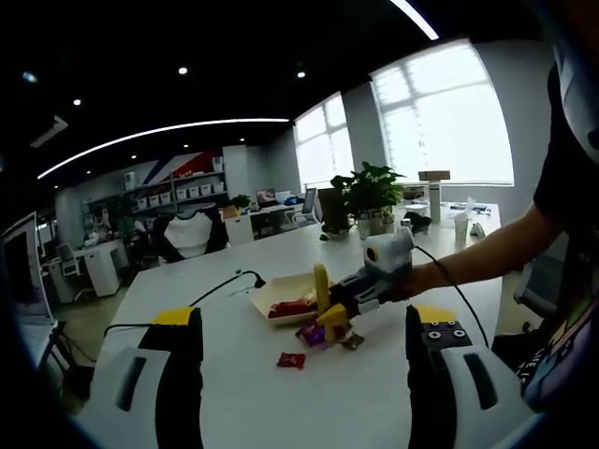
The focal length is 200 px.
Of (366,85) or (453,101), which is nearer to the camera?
(453,101)

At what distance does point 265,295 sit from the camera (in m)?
0.48

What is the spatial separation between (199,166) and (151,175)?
55.25 inches

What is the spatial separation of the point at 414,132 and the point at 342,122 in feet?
4.36

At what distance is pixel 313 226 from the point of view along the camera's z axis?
1.33m

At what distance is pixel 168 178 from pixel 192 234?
14.136ft

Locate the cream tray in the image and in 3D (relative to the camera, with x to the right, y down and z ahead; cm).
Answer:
(274,293), at (-8.0, 18.9, 49.6)

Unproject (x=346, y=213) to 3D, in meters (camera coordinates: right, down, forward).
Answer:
(0.215, -0.045, 0.989)

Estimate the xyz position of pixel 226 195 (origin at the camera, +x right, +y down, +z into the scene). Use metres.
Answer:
(-1.970, -0.687, 4.623)

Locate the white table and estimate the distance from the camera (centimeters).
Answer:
(233,383), 21.9 centimeters

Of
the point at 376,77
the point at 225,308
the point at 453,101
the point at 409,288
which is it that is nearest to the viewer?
the point at 409,288

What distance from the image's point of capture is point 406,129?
204.3 cm

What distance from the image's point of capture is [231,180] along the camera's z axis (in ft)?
15.37

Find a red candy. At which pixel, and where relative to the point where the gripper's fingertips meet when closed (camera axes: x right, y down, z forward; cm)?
[292, 360], offset (-1.7, 17.3, 13.6)

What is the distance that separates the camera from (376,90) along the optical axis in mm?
2183

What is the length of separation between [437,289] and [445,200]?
6.709 feet

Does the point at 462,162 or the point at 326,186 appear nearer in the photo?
the point at 462,162

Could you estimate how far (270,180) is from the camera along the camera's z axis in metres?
5.32

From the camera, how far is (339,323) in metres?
0.26

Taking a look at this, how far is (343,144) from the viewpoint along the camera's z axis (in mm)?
3031
